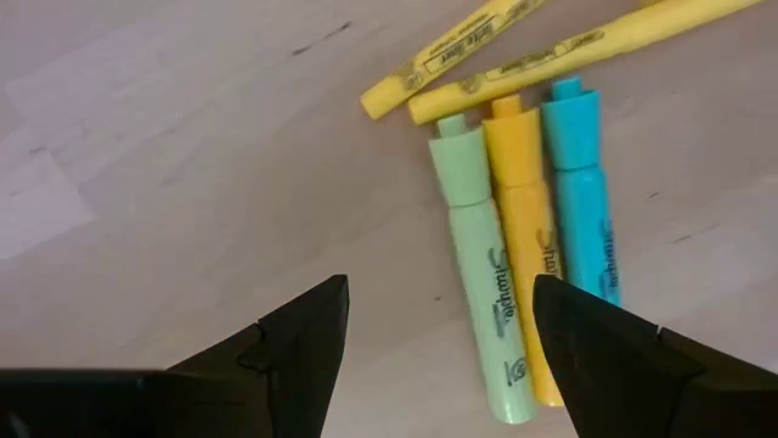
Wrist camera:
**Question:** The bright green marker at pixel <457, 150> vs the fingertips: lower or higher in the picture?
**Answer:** higher

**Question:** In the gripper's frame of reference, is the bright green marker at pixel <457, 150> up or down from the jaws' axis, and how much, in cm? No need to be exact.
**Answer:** 3 centimeters up

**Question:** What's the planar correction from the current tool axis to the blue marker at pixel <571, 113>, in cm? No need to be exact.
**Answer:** 5 centimeters right; 5 centimeters up

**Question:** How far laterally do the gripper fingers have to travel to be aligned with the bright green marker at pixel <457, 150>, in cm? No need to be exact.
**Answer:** 1 centimeter right

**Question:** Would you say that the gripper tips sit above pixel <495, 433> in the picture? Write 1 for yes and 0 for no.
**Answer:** 1

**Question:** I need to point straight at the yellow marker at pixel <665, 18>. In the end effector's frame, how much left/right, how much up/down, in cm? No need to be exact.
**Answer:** 8 centimeters right; 7 centimeters up

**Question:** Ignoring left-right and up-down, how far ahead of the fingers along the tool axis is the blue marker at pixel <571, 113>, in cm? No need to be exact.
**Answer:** about 4 centimeters

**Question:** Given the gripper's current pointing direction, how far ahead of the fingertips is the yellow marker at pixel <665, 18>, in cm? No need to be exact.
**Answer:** about 5 centimeters

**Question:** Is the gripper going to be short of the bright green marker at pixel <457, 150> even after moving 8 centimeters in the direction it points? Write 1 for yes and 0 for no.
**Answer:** 0

